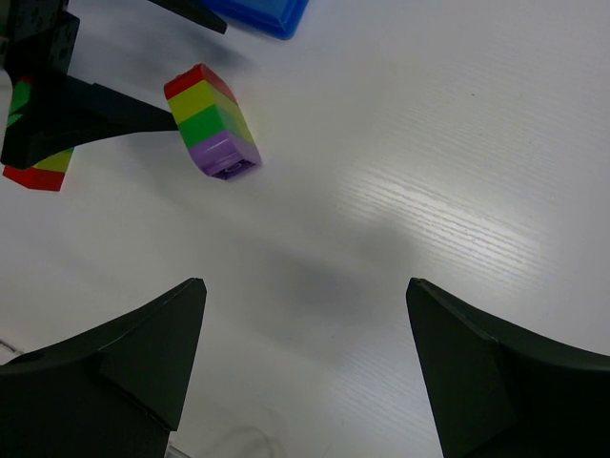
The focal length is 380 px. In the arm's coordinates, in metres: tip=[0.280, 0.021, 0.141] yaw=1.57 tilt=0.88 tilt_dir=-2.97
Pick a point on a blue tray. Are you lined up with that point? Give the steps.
Blue tray: pixel (276, 18)
Where the gripper would land if lowered straight down: (346, 261)
Error right in the picture ≈ -0.048 m
Error up in the picture ≈ 0.185 m
Picture right, in the arm's axes = (cos(yaw), sin(yaw)) = (cos(1.57), sin(1.57)) = (0.001, 1.000)
Picture up, in the arm's axes = (-sin(yaw), cos(yaw)) = (-1.000, 0.001)
Move = error right * picture right + error up * picture up = -0.048 * (0.001, 1.000) + 0.185 * (-1.000, 0.001) = (-0.185, -0.048) m
New position = tip + move = (0.280, 0.021) + (-0.185, -0.048) = (0.095, -0.027) m
Distance to move = sqrt((-0.185)^2 + (-0.048)^2) = 0.191 m
Lined up (within 0.02 m)? 0.191 >= 0.02, so no
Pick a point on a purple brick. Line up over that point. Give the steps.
Purple brick: pixel (223, 156)
Where the gripper would land if lowered straight down: (346, 261)
Error right in the picture ≈ -0.080 m
Error up in the picture ≈ 0.076 m
Picture right, in the arm's axes = (cos(yaw), sin(yaw)) = (cos(1.57), sin(1.57)) = (0.001, 1.000)
Picture up, in the arm's axes = (-sin(yaw), cos(yaw)) = (-1.000, 0.001)
Move = error right * picture right + error up * picture up = -0.080 * (0.001, 1.000) + 0.076 * (-1.000, 0.001) = (-0.076, -0.080) m
New position = tip + move = (0.280, 0.021) + (-0.076, -0.080) = (0.204, -0.059) m
Distance to move = sqrt((-0.076)^2 + (-0.080)^2) = 0.110 m
Lined up before moving (within 0.02 m)? 0.110 >= 0.02, so no
